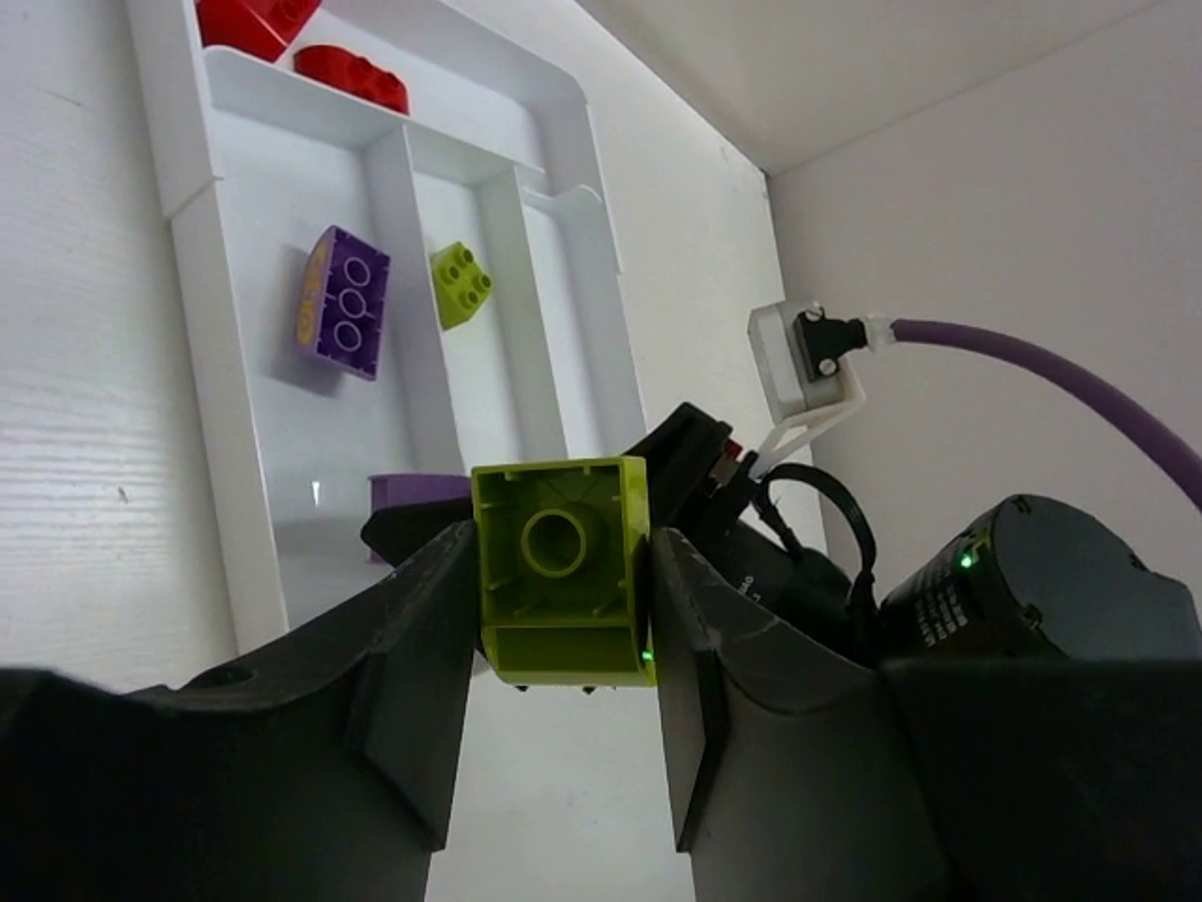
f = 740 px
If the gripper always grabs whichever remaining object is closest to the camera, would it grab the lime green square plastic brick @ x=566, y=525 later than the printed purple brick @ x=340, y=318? no
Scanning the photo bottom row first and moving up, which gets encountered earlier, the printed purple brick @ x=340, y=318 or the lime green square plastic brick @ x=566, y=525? the lime green square plastic brick
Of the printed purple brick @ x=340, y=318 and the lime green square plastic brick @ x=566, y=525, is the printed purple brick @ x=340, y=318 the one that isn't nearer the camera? yes
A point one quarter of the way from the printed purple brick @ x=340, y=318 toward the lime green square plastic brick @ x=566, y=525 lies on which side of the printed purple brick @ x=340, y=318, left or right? right
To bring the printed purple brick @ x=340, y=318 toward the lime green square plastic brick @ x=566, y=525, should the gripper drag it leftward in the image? no
